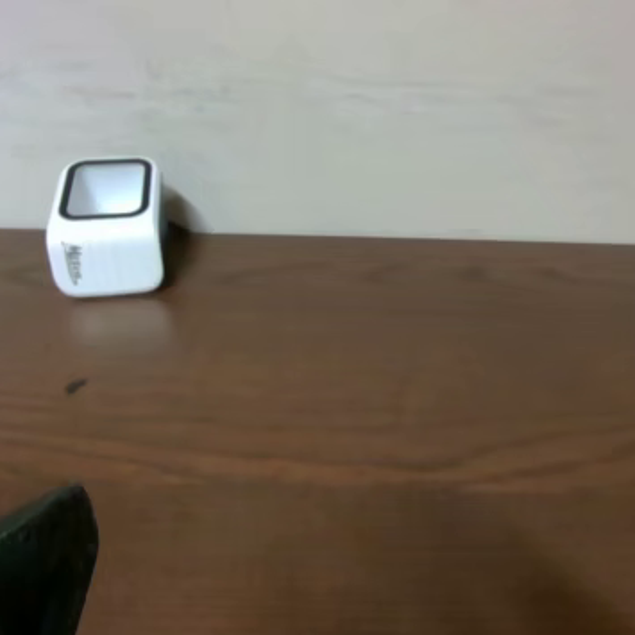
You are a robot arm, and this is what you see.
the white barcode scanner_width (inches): 3.5
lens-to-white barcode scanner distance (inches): 18.8
